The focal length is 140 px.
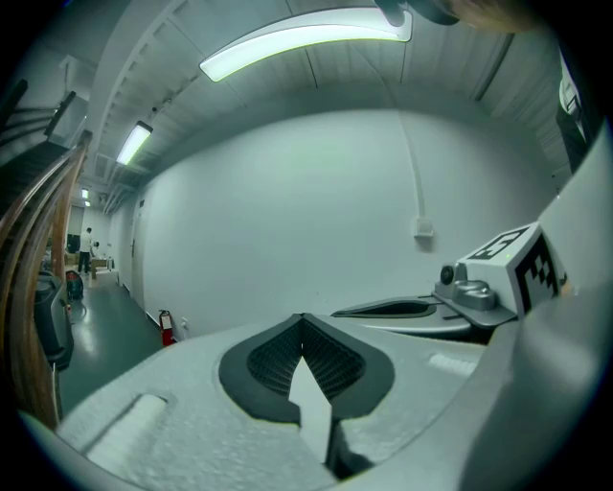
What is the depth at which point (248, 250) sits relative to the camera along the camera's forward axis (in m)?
0.905

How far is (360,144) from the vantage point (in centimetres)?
75.4

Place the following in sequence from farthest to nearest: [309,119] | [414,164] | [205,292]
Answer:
[205,292], [309,119], [414,164]

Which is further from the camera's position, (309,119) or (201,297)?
(201,297)

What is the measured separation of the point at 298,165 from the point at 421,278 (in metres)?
0.964

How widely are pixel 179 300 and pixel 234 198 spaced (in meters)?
1.173

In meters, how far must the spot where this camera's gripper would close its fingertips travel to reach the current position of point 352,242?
0.666

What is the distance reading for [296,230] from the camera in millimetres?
821

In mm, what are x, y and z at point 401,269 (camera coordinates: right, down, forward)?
(486, 134, 647)

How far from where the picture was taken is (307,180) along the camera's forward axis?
0.828 metres

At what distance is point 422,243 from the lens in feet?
2.050

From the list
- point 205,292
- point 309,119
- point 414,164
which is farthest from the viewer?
point 205,292

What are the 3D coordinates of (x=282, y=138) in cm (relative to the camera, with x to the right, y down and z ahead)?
(-17.1, -76.8, 91.4)

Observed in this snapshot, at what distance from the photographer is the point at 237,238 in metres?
0.942

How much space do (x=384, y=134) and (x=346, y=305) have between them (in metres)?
1.048

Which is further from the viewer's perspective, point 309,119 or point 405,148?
point 309,119

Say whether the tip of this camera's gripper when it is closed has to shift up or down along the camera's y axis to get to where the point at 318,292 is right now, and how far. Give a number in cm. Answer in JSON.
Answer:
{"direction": "down", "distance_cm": 20.9}

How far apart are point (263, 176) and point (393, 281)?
1.012 metres

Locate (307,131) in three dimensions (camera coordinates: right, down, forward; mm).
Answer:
(17, -779, 861)

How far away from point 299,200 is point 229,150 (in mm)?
890

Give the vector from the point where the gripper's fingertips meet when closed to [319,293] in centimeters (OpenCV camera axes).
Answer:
(6.7, 21.9, 64.5)

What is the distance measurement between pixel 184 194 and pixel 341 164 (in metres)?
1.546

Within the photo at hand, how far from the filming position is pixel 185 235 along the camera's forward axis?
1137mm

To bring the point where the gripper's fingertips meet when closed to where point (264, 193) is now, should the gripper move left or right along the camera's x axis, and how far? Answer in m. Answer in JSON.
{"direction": "left", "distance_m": 0.277}

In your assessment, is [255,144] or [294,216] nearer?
[294,216]

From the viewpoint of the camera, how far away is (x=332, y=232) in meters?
0.763

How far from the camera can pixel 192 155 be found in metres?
1.263
